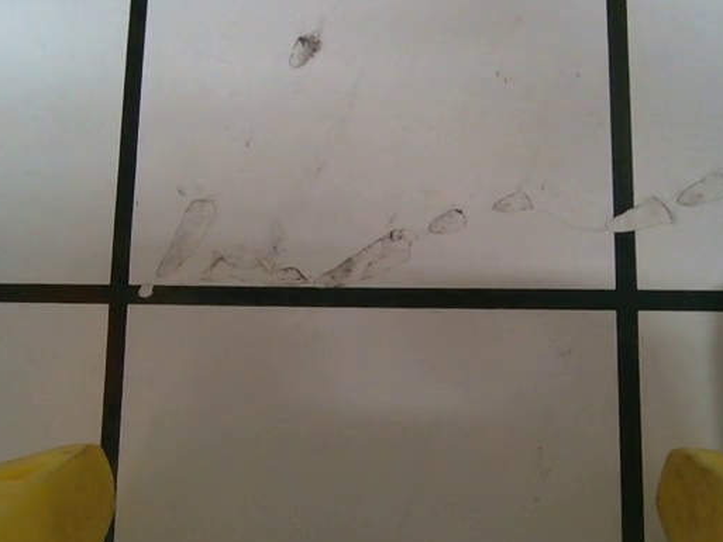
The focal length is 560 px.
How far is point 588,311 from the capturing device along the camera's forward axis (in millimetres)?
103

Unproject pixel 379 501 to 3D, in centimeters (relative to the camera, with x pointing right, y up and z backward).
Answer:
(0.3, -4.3, -10.4)

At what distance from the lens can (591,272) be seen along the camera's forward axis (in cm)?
10.4

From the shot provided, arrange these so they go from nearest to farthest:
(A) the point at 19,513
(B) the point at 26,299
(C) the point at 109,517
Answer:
(A) the point at 19,513
(C) the point at 109,517
(B) the point at 26,299

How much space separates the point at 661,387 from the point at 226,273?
86 mm

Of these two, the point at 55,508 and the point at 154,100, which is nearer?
the point at 55,508

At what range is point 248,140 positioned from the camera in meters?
0.115

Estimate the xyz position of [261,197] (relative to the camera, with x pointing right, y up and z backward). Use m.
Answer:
(-0.020, 0.015, -0.113)

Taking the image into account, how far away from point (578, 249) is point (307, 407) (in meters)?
0.060

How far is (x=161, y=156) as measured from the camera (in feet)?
0.382

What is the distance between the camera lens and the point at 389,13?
0.374 ft

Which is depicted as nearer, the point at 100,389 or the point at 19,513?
the point at 19,513

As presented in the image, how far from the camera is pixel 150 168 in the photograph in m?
0.117

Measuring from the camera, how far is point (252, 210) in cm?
11.3

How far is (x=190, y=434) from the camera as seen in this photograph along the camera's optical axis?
0.110 meters

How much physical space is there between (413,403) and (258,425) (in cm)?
3.0

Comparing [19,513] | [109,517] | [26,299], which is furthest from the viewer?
[26,299]

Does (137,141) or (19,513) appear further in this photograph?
(137,141)

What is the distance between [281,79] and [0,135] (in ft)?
0.205

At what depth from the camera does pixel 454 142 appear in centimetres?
11.0

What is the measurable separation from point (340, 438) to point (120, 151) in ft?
0.244

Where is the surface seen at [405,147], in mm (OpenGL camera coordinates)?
(9, 25, -111)

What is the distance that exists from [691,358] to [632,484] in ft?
0.084
